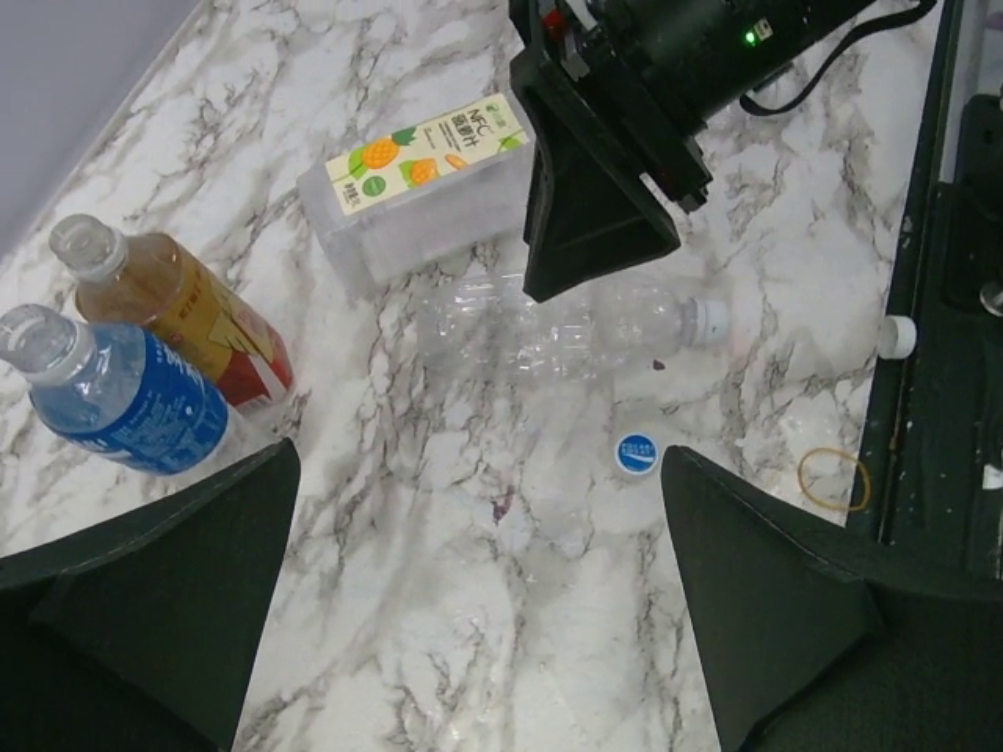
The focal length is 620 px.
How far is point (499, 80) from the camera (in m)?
0.563
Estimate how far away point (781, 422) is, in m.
0.413
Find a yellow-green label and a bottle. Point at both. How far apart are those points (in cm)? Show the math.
Yellow-green label: at (450, 141), depth: about 43.0 cm
Bottle: at (141, 281), depth: about 32.6 cm
Offset in the image plane: about 19.4 cm
Depth offset = 43.0 - 32.6 = 10.4 cm
Total distance = sqrt(offset in the image plane^2 + depth offset^2) = sqrt(19.4^2 + 10.4^2) = 22.0 cm
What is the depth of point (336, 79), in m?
0.587
